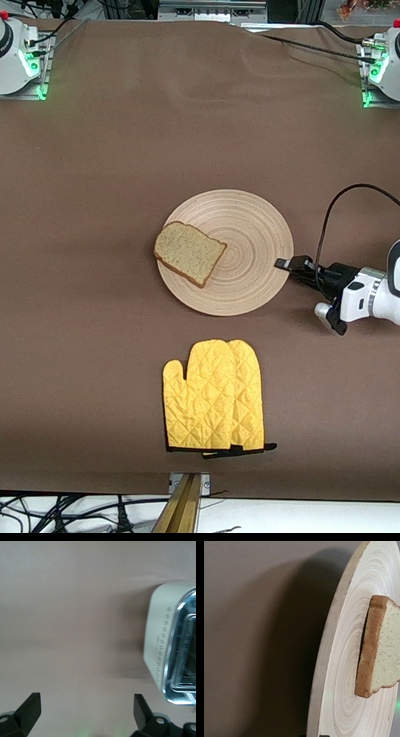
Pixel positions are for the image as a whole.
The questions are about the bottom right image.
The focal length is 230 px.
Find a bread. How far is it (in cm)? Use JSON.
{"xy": [388, 650], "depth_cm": 27.9}
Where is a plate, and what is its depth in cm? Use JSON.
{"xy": [362, 713], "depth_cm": 29.5}
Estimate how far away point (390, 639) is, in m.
0.272
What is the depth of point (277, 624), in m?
0.167
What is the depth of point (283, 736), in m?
0.187
